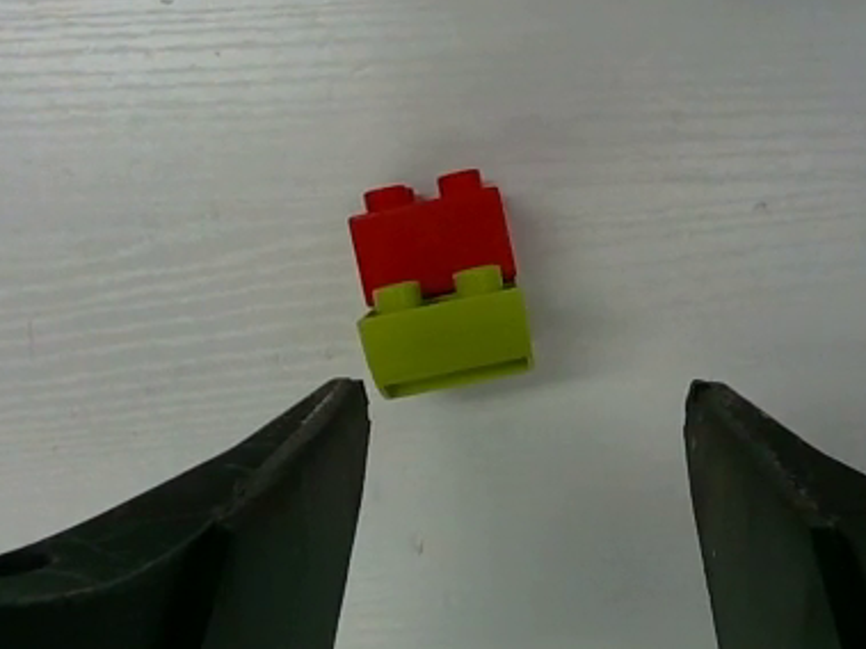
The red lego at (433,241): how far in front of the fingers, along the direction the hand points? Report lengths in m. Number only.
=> 0.042
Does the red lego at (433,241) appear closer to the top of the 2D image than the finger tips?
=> yes
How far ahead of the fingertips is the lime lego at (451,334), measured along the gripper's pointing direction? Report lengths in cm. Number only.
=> 2.3
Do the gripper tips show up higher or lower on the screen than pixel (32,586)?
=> higher
